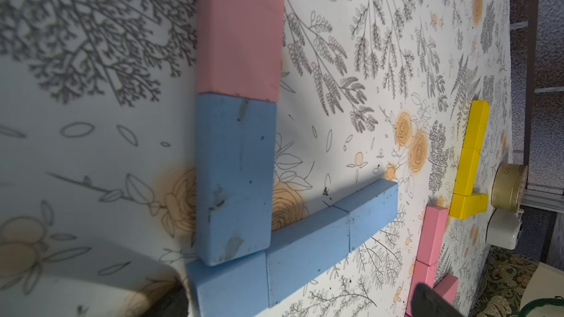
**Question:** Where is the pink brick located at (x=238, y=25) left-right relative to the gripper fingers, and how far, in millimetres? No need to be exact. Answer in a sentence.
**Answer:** I'd say 20 mm to the left.

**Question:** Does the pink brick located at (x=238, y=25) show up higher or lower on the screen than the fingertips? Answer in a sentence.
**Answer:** In the image, the pink brick located at (x=238, y=25) appears higher than the fingertips.

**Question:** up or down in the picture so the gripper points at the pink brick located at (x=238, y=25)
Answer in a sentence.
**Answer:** It has to go up to point at the pink brick located at (x=238, y=25).

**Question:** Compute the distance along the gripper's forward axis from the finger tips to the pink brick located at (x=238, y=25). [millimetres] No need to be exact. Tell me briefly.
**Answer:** Roughly 29 mm ahead of the tips.

